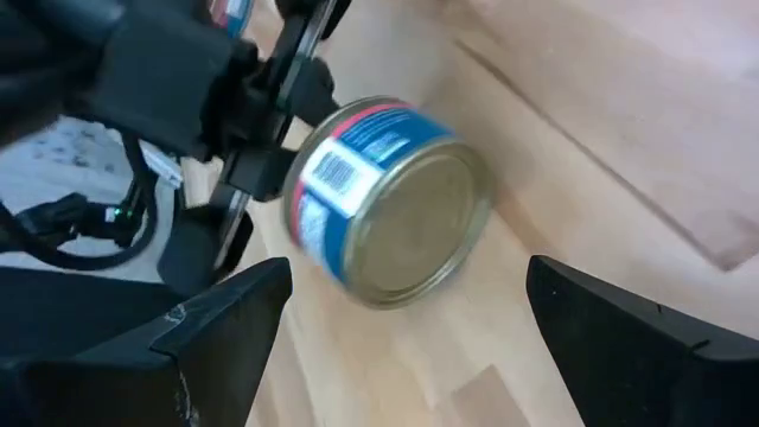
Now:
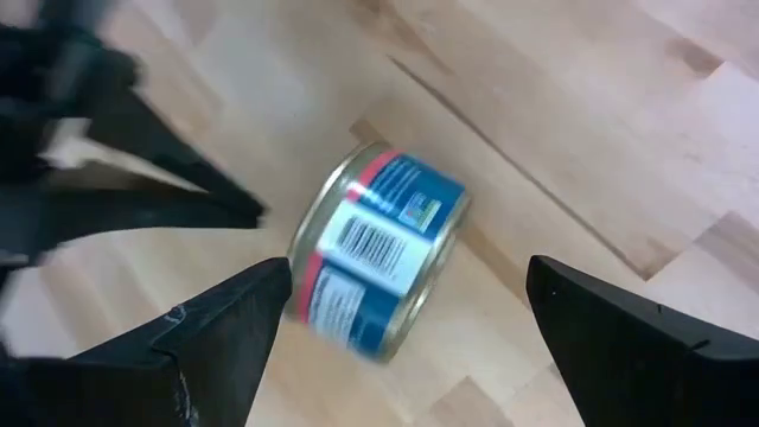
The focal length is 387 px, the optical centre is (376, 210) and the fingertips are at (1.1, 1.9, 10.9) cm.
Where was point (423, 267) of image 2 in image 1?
[372, 192]
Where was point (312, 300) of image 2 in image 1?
[299, 227]
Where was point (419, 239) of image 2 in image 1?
[373, 167]
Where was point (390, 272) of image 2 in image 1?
[343, 196]
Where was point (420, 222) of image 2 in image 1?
[379, 154]
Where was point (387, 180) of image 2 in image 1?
[370, 122]
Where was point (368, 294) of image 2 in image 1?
[330, 218]
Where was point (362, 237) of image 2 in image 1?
[330, 167]
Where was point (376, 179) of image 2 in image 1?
[361, 121]
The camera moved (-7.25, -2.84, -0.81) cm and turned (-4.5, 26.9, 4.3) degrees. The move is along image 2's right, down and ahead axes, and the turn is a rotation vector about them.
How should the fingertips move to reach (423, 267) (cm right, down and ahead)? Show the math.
Match in image 1: (372, 192)
Lens distortion: small
Corrected for the turn = (372, 192) rotated by (4.5, -26.9, -4.3) degrees = (171, 164)
Disparity in x = 171 - 423 = -252 px
Pixels from centre = 171 - 376 = -205 px
Depth = (focal length · move right - pixels from centre · move ahead) / disparity = (387 · (-7.25) - (-205) · (-0.81)) / (-252) = (-2805.75 - 166.05) / (-252) = -2971.8 / (-252) = 11.8 cm
Right of the camera = (x - centre x) · depth / focal length = (423 - 376) · 11.8 / 387 = 1.4 cm
Down from the camera = (y - centre y) · depth / focal length = (267 - 210) · 11.8 / 387 = 1.7 cm
Offset = (right, down, depth) - fingertips = (1.4, 1.7, 11.8) - (1.1, 1.9, 10.9) = (0.3, -0.2, 0.9) cm
Between the fingers? maybe
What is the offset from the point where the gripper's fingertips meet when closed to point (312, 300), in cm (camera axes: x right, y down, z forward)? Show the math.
Match in image 1: (299, 227)
Lens distortion: small
Corrected for the turn = (299, 227) rotated by (4.5, -26.9, -4.3) degrees = (73, 212)
Disparity in x = 73 - 312 = -239 px
Pixels from centre = 73 - 376 = -303 px
Depth = (focal length · move right - pixels from centre · move ahead) / disparity = (387 · (-7.25) - (-303) · (-0.81)) / (-239) = (-2805.75 - 245.43) / (-239) = -3051.18 / (-239) = 12.8 cm
Right of the camera = (x - centre x) · depth / focal length = (312 - 376) · 12.8 / 387 = -2.1 cm
Down from the camera = (y - centre y) · depth / focal length = (300 - 210) · 12.8 / 387 = 3.0 cm
Offset = (right, down, depth) - fingertips = (-2.1, 3.0, 12.8) - (1.1, 1.9, 10.9) = (-3.2, 1.1, 1.9) cm
Between the fingers? maybe
